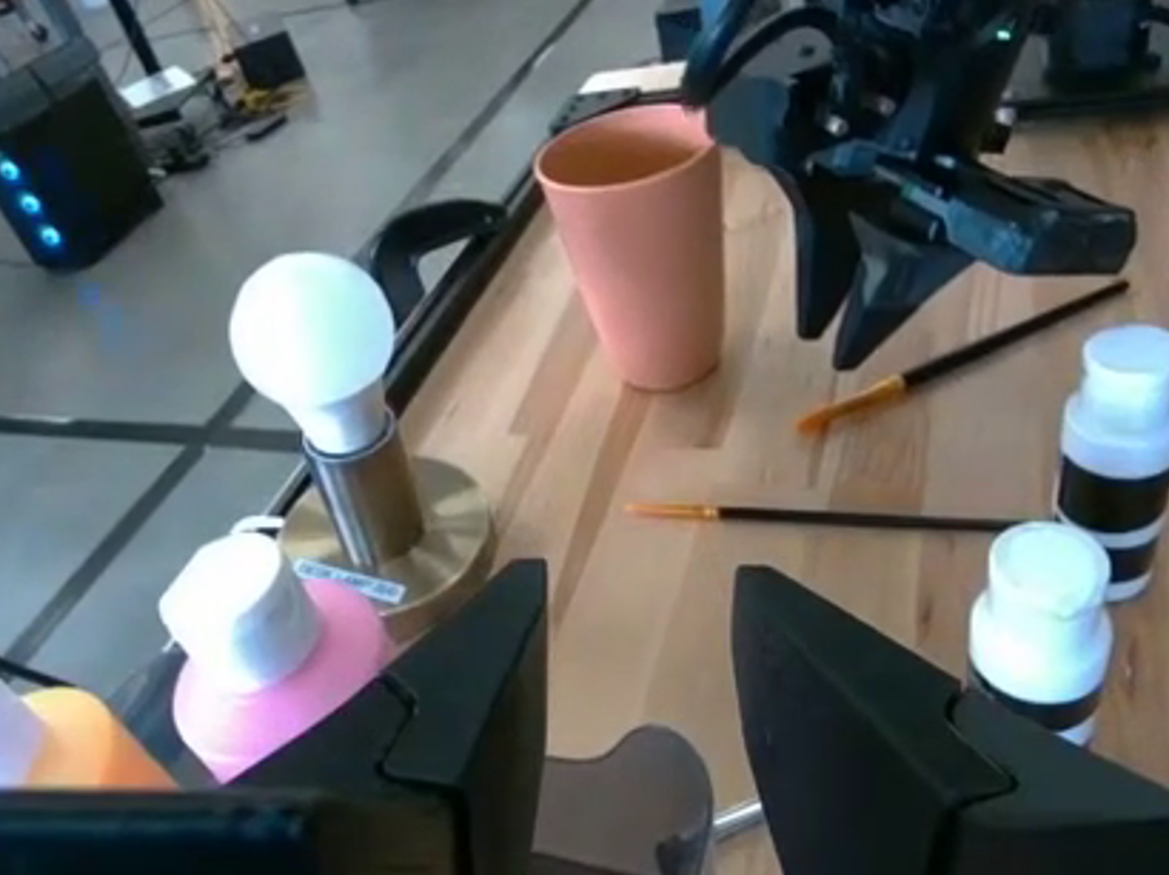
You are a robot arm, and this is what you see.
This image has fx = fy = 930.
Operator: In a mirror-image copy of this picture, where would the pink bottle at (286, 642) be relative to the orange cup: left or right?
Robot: Right
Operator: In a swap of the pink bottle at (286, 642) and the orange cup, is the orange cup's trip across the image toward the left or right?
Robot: Left
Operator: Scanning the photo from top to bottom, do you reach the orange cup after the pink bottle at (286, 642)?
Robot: No
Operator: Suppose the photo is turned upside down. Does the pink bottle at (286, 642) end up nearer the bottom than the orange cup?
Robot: No
